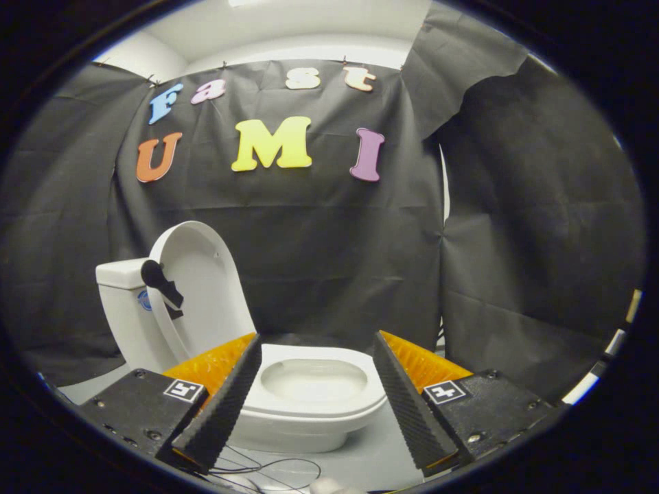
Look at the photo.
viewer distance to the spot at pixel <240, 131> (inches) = 36.3
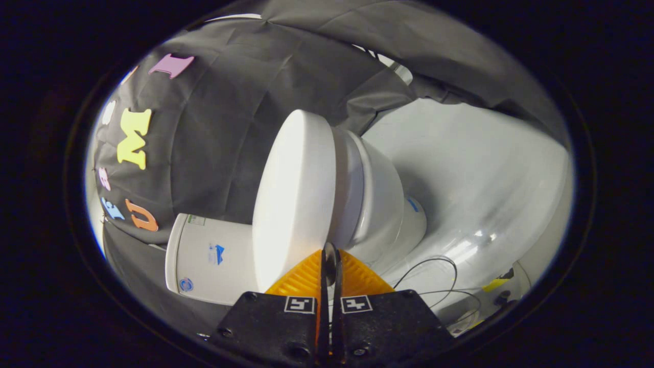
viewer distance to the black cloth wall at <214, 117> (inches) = 24.6
